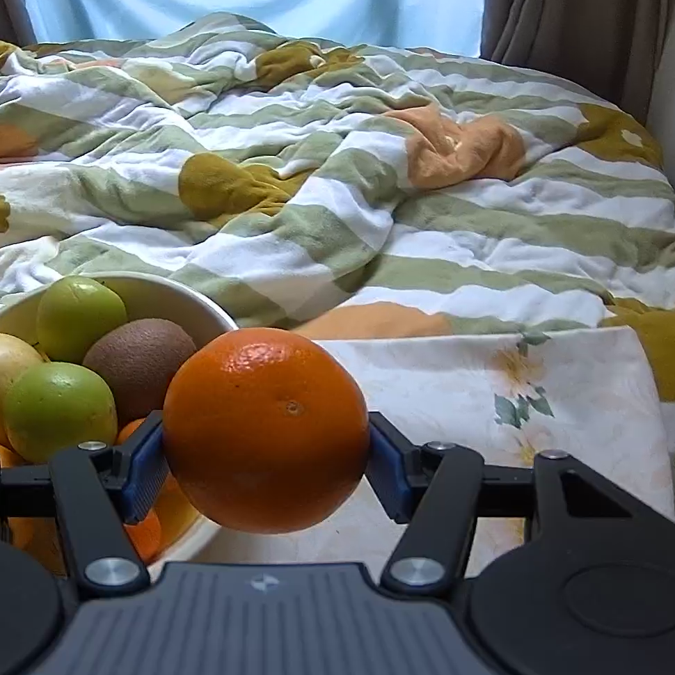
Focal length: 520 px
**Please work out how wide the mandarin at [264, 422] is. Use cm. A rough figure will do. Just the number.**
5

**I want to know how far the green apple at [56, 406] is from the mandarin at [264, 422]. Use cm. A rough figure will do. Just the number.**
13

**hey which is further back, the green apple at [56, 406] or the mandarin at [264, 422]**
green apple

